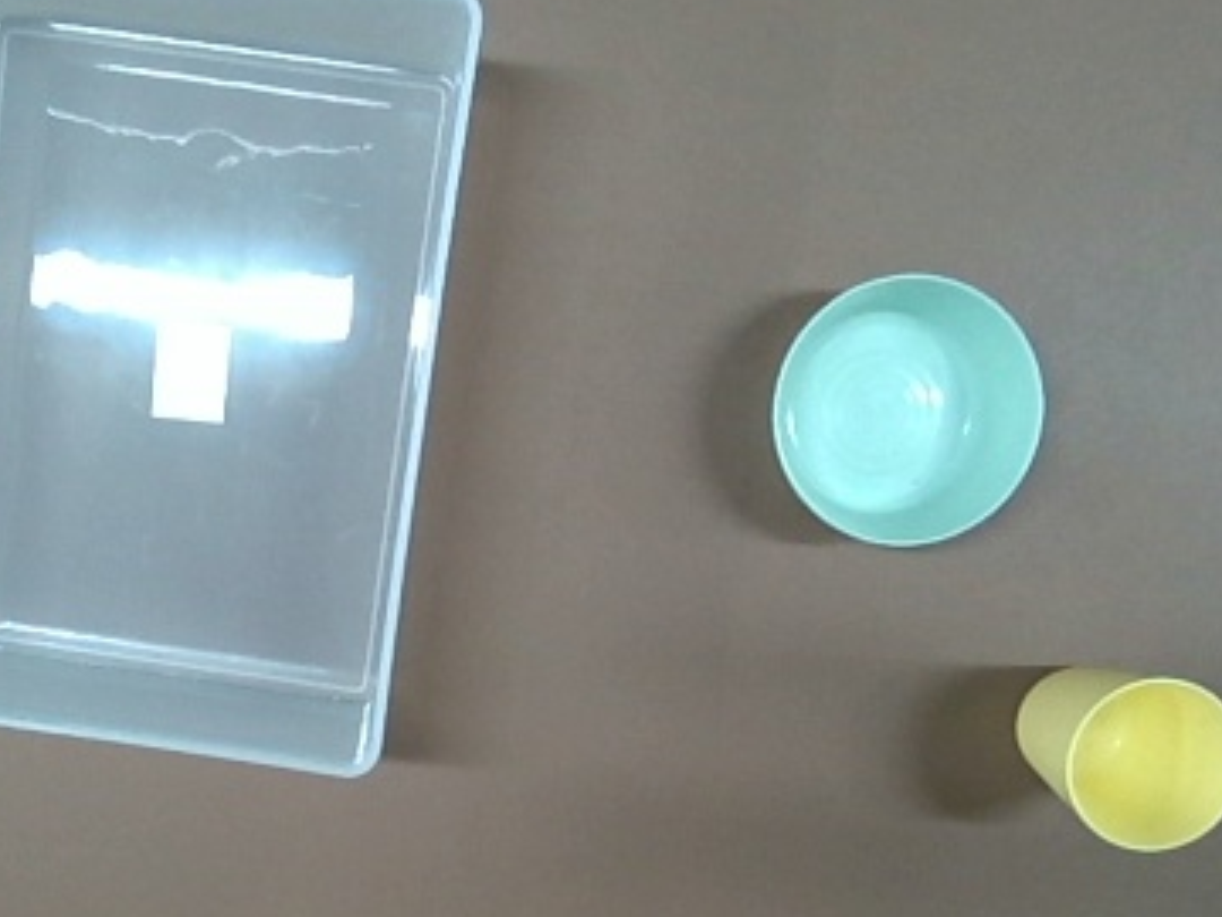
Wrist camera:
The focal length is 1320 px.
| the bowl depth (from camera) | 63cm |
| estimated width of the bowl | 12cm |
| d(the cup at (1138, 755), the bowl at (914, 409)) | 19cm |
